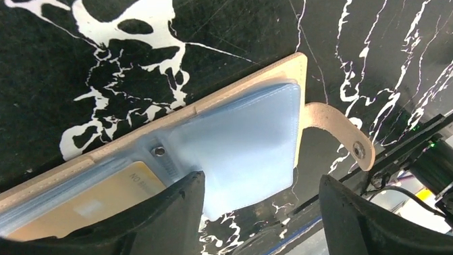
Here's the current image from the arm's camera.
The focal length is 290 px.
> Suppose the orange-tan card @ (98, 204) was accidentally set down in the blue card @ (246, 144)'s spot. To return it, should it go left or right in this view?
left
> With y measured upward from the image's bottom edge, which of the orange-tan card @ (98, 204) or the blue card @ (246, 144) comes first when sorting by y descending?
the blue card
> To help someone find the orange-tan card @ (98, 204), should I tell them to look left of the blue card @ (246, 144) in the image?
yes
